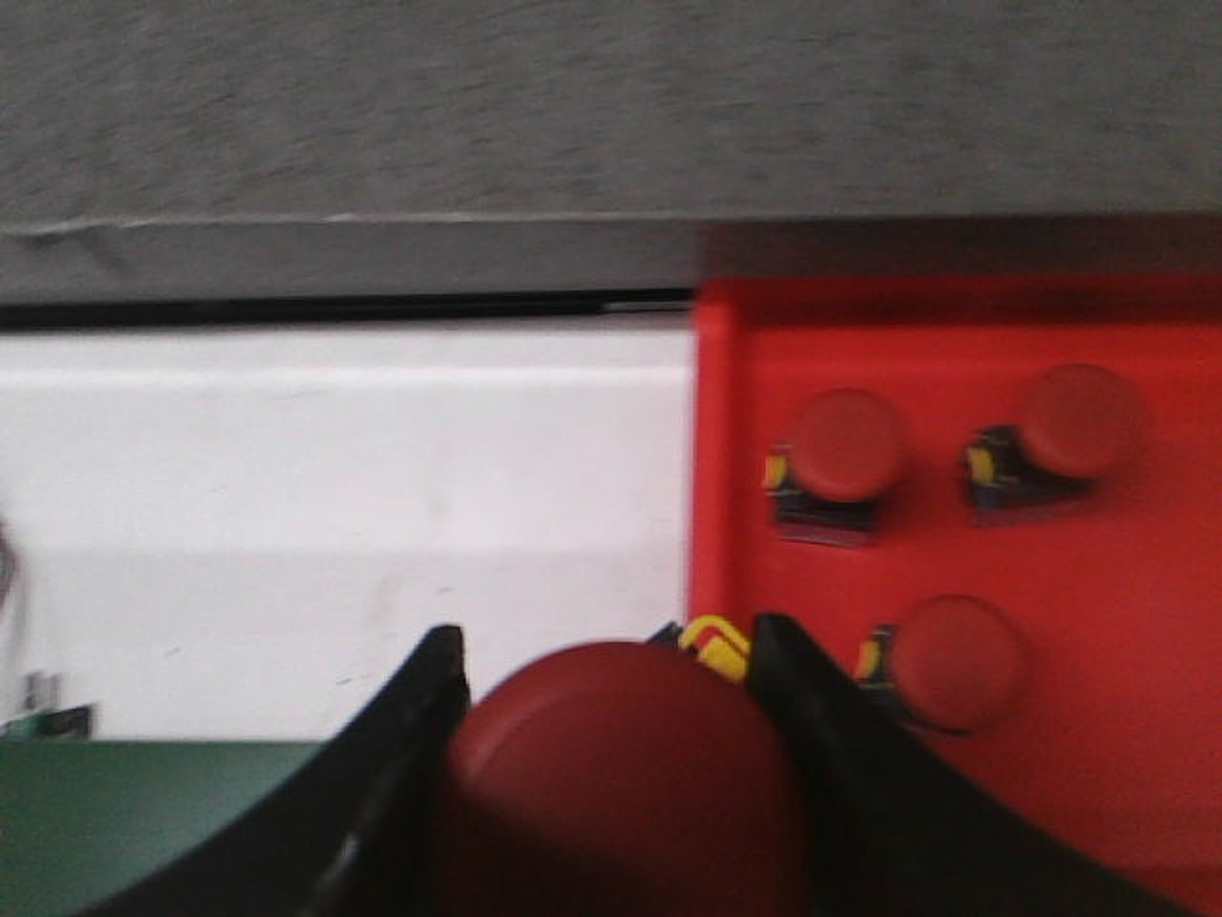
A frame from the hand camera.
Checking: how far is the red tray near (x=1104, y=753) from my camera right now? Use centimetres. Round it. 33
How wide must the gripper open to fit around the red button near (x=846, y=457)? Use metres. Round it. 0.03
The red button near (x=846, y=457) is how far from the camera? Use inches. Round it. 12
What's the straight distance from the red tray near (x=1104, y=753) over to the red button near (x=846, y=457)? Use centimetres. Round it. 14
